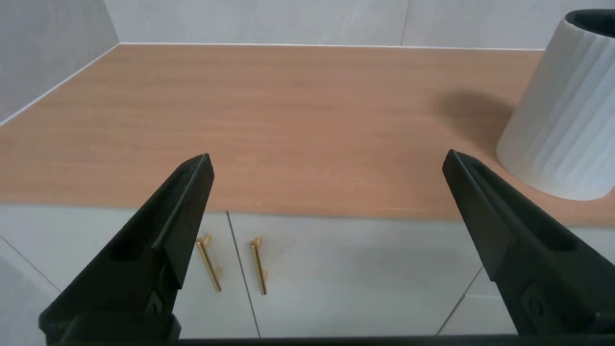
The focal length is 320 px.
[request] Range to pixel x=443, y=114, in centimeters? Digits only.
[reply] 58.4
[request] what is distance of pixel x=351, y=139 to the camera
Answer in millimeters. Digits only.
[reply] 519
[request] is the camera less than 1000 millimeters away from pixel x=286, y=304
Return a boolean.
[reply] true
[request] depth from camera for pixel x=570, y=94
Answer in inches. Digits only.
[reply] 13.9
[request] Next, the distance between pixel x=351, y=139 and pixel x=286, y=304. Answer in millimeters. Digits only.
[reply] 366
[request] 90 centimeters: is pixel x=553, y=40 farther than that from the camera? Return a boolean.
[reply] false
